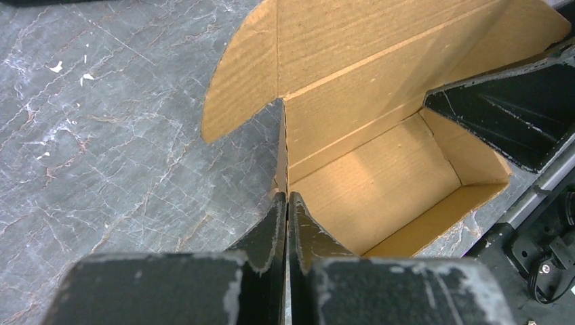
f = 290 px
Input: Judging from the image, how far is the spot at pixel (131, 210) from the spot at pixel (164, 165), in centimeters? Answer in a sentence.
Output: The real-world distance between the spot at pixel (131, 210) and the spot at pixel (164, 165) is approximately 4.3 cm.
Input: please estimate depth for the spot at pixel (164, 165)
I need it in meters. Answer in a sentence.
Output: From the lens, the spot at pixel (164, 165) is about 0.245 m away.
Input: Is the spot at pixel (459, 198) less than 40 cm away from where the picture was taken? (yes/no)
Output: Yes
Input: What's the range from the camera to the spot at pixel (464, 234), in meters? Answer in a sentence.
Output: The spot at pixel (464, 234) sits 0.283 m from the camera.
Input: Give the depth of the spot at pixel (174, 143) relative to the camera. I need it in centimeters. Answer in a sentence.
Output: The distance between the lens and the spot at pixel (174, 143) is 25.1 cm.
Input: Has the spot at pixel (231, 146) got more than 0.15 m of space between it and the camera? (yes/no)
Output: Yes
